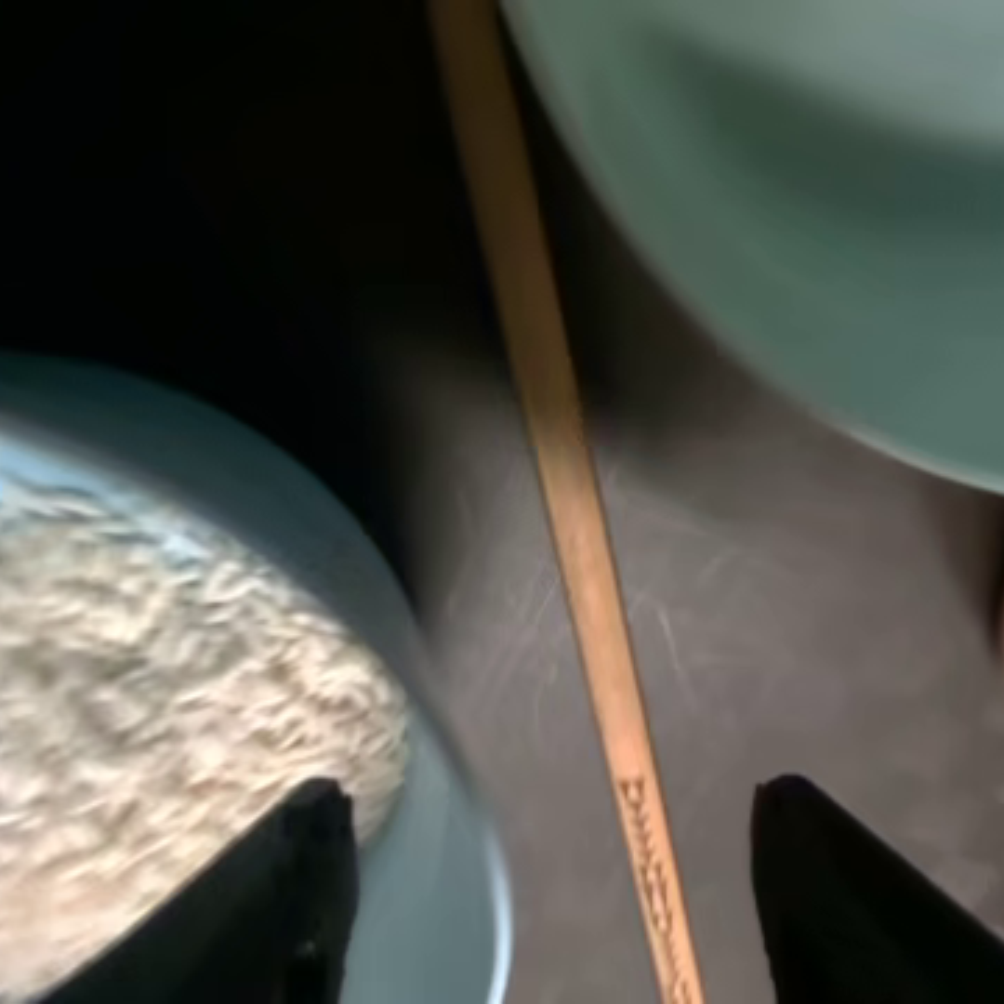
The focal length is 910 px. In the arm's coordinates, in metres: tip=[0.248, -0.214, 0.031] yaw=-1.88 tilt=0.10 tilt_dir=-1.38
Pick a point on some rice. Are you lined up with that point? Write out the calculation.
Rice: pixel (32, 687)
Spot straight below the gripper: (516, 637)
Error right in the image: about -0.064 m
Error up in the image: about 0.000 m
Image right, in the arm's axes = (cos(yaw), sin(yaw)) = (cos(-1.88), sin(-1.88)) = (-0.304, -0.953)
Image up, in the arm's axes = (-sin(yaw), cos(yaw)) = (0.953, -0.304)
Move = error right * image right + error up * image up = -0.064 * (-0.304, -0.953) + 0.000 * (0.953, -0.304) = (0.019, 0.061) m
Goal = tip + move = (0.248, -0.214) + (0.019, 0.061) = (0.267, -0.153) m
Length of the move = sqrt(0.019^2 + 0.061^2) = 0.064 m
Lined up (within 0.02 m)? 0.064 >= 0.02, so no
